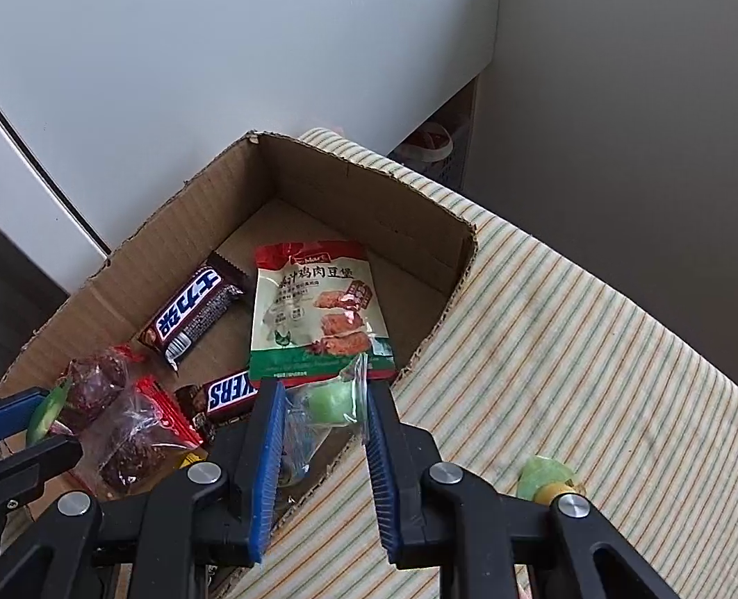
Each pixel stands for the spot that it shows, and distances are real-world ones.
distance from the point at (398, 32) to the point at (638, 355) is roughly 0.377 meters
The distance between the camera and the point at (231, 552) comes out to 0.065 meters.
The camera is separated from the point at (638, 355) by 0.238 meters.
The range from the camera to the point at (3, 497) is 0.095 meters.
Comparing the point at (294, 215) with the point at (597, 438), the nearer to the camera is the point at (597, 438).
The point at (531, 550) appears at a camera distance of 0.067 meters.
Measured from the camera, the point at (398, 32) is 0.387 meters away.
Measured in 3D, the distance from the point at (3, 497) to the point at (531, 550) is 0.161 meters.
